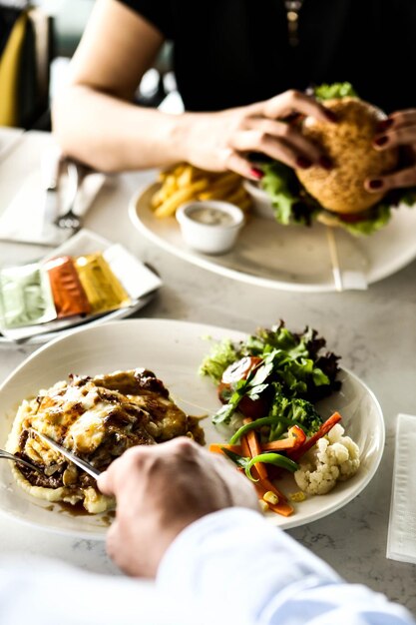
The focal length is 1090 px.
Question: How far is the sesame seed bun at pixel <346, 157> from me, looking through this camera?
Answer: 1017 millimetres

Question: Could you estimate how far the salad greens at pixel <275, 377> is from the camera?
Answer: 864 millimetres

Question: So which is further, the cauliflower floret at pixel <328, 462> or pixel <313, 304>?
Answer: pixel <313, 304>

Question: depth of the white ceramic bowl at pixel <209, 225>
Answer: 1055 millimetres

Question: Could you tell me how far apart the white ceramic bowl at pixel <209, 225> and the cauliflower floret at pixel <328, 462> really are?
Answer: 334 millimetres

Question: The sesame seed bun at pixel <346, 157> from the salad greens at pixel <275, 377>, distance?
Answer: 260 millimetres

